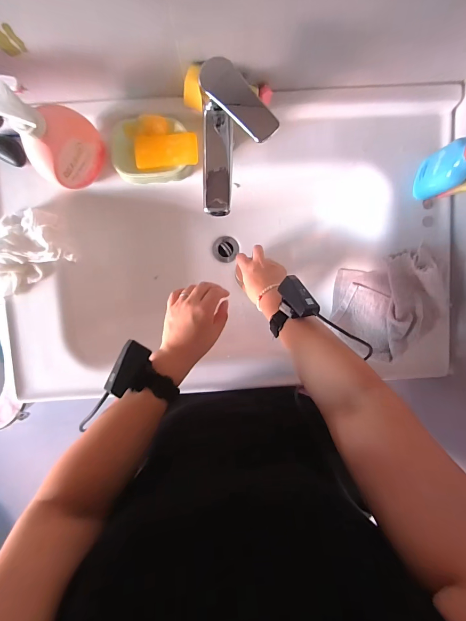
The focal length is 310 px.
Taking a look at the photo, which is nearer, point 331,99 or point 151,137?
point 151,137

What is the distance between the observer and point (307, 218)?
666mm

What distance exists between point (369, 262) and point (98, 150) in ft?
1.752

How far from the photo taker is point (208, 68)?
343mm

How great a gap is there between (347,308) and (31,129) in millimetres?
583

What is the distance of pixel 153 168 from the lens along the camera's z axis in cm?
50.7

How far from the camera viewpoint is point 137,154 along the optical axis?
0.503 meters

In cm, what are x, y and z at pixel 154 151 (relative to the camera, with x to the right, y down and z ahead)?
(-12.7, -25.7, 49.7)

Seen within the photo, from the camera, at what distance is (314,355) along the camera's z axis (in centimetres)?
43.4

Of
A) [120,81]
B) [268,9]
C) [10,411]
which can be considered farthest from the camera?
[10,411]

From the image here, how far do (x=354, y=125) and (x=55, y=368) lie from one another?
71.1cm

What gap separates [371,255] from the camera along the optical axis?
0.616 m

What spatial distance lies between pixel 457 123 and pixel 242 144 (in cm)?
38.2

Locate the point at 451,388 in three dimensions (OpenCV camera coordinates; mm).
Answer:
(408, 146, 574)

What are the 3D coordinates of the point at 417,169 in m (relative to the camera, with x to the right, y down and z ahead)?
(0.329, -0.251, 0.548)

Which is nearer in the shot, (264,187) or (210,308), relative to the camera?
(210,308)

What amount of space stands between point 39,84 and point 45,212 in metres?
0.184

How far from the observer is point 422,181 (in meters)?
0.521

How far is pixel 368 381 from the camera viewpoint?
0.381 metres

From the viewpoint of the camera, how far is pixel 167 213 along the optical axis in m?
0.658

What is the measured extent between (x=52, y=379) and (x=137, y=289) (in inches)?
9.32

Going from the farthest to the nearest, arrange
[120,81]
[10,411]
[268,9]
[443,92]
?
[10,411], [443,92], [120,81], [268,9]
